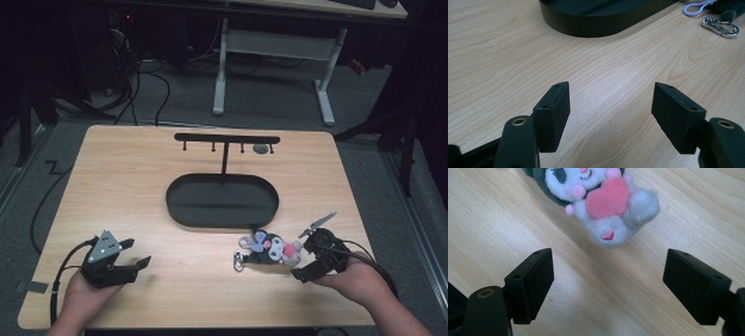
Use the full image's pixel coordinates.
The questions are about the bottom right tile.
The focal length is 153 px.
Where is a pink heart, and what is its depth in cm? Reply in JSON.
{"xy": [607, 197], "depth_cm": 9.5}
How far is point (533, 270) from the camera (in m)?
0.072
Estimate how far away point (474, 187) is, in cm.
14.8
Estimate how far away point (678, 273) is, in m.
0.085
